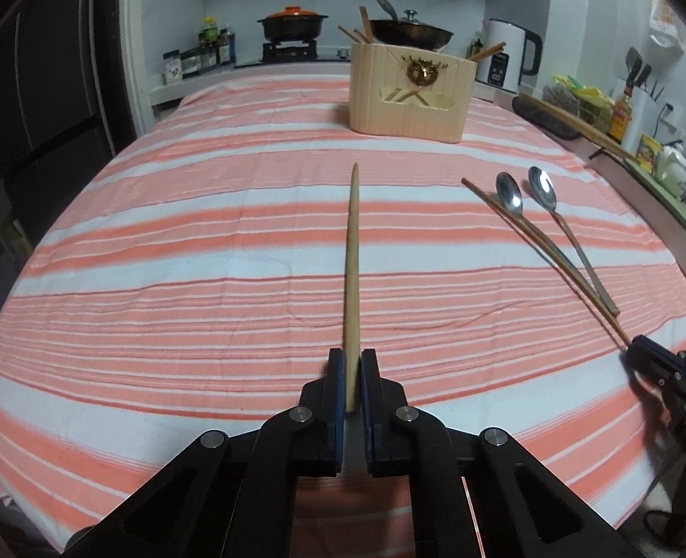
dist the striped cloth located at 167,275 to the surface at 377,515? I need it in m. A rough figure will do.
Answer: I get 0.18 m.
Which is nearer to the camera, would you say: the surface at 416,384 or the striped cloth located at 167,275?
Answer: Pretty sure it's the surface at 416,384.
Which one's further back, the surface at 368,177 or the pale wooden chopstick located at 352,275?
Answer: Probably the surface at 368,177.
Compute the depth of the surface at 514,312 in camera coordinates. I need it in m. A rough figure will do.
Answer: Estimated at 0.15 m.
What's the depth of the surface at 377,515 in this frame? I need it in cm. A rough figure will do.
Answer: Approximately 8 cm.
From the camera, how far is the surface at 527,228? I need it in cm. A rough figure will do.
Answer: I'd say 21 cm.
